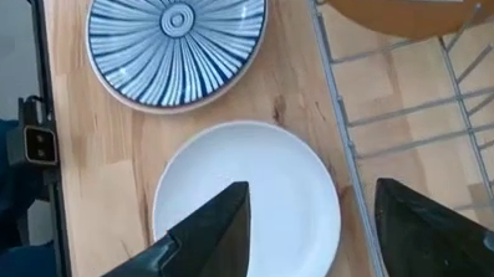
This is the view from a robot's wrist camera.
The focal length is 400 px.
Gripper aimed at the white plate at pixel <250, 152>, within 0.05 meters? nope
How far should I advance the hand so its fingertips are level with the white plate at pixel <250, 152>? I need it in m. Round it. around 0.31 meters
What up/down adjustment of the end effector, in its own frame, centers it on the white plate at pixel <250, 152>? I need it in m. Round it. down: 0.11 meters
